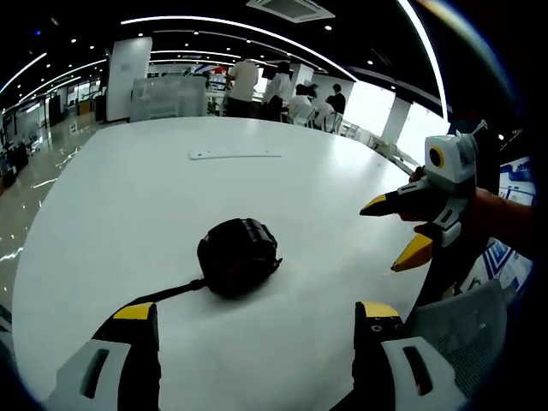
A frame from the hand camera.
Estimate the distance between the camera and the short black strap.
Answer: I'd estimate 7.2 inches.
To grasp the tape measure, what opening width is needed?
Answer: About 3.4 inches.
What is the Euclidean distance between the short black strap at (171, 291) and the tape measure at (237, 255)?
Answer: Just about 3.9 inches.
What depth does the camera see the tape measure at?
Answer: It's about 6.8 inches away.
